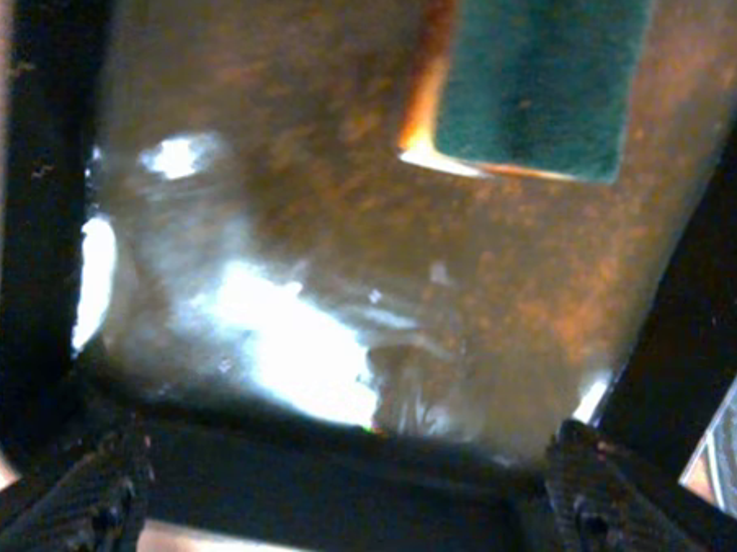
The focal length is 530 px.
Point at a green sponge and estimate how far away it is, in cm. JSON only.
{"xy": [541, 69], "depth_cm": 12.0}
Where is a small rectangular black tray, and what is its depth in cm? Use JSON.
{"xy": [53, 209], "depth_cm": 14.1}
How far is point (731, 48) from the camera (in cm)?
14.2
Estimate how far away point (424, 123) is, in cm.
12.9
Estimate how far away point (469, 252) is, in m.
0.161
